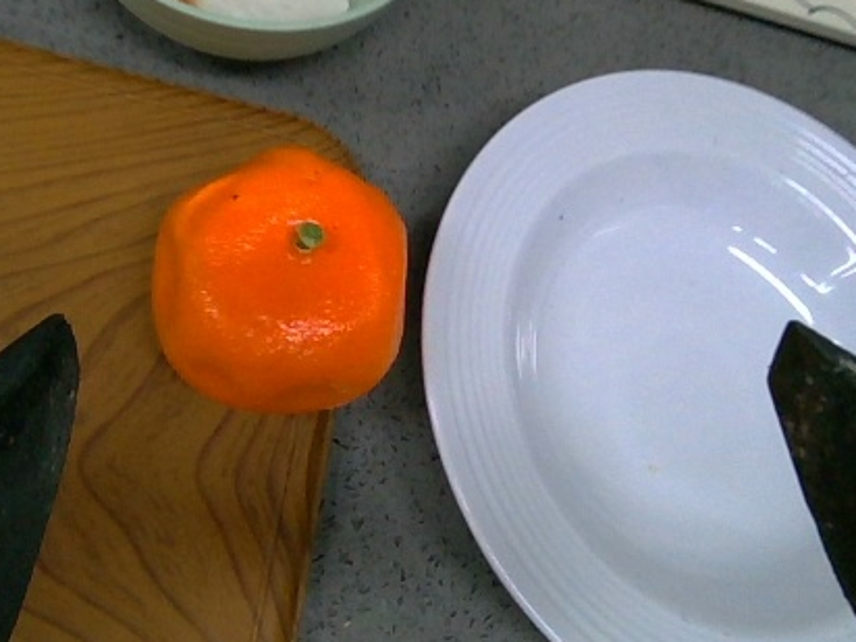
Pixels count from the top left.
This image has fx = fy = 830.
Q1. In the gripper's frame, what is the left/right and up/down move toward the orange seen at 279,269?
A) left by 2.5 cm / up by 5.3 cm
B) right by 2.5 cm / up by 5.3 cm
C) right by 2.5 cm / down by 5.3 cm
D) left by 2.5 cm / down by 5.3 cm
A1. D

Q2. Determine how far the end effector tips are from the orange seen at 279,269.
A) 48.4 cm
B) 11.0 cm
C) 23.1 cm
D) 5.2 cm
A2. B

